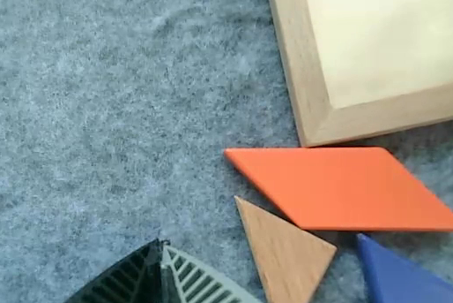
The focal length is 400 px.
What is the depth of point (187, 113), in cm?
13.6
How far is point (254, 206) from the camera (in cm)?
12.3
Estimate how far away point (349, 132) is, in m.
0.12
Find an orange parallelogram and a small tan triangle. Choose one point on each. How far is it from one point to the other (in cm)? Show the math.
Orange parallelogram: pixel (352, 189), depth ≈ 11.9 cm
Small tan triangle: pixel (292, 258), depth ≈ 12.0 cm
Offset in the image plane ≈ 2.7 cm
Depth offset = 12.0 − 11.9 = 0.1 cm
Distance = √(offset in the image plane² + depth offset²) = √(2.7² + 0.1²) = 2.7 cm
